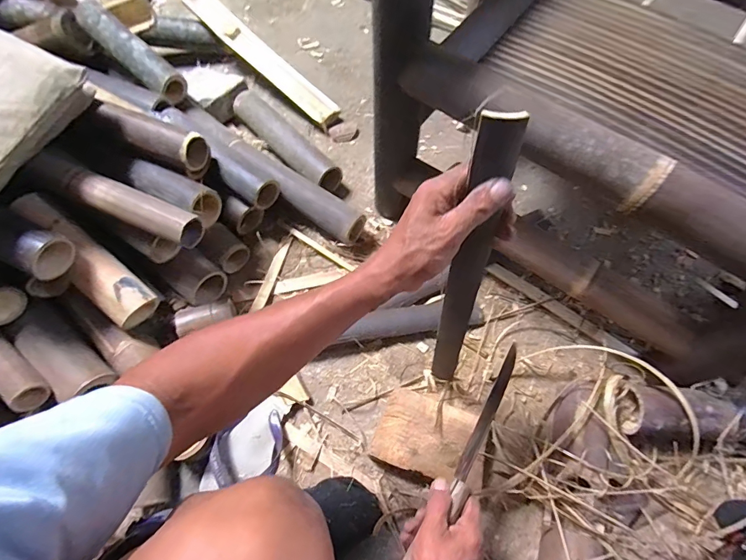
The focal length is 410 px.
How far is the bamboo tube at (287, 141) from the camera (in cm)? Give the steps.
Endpoints: (235, 96), (337, 189)
Physical size ≈ 28.8 cm
Size in pixels = sqrt((337 - 235)^2 + (189 - 96)^2) = 138 px
Depth = focal length * physical size / size in pixels = 410 * 28.8 / 138 = 85.6 cm
